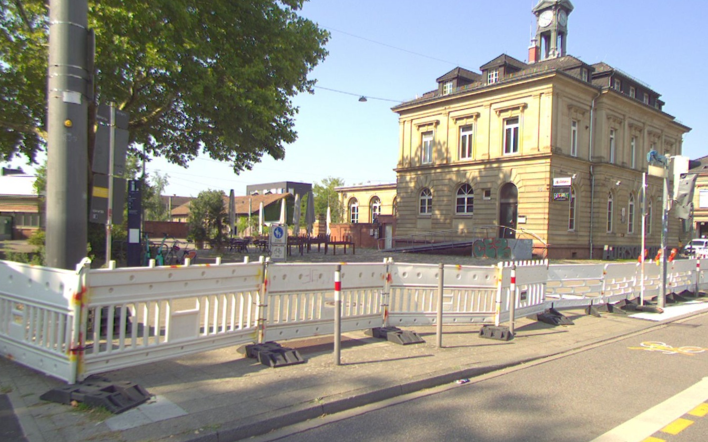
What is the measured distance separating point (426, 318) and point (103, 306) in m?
4.80

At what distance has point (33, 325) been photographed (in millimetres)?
4798

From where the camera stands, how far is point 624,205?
114ft

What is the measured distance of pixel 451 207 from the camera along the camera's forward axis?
115 ft

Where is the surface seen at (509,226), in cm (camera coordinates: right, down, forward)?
(950, 37, 3222)

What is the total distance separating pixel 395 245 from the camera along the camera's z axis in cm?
3935

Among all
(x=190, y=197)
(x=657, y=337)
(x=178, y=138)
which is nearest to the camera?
(x=657, y=337)

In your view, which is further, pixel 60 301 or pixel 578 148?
pixel 578 148

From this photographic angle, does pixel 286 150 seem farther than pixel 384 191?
No

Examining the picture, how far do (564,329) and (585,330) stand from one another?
325 mm

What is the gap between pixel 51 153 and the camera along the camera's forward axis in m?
6.18

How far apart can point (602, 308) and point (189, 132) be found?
85.3 ft

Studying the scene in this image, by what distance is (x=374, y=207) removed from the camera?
4951cm

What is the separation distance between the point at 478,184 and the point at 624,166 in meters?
9.83

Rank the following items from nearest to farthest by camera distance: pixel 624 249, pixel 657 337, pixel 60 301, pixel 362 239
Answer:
pixel 60 301, pixel 657 337, pixel 624 249, pixel 362 239

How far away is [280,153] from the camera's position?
20.1 m

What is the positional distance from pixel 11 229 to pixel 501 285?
42.3 m

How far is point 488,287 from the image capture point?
842 centimetres

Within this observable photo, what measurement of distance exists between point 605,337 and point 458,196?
27.3m

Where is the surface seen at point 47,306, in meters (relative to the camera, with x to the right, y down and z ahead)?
(-2.81, 0.75, 4.68)

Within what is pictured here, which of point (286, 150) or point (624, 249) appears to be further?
point (624, 249)

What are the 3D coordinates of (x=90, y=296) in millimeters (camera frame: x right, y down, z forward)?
(-2284, 634, 4448)

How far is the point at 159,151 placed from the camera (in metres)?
32.8
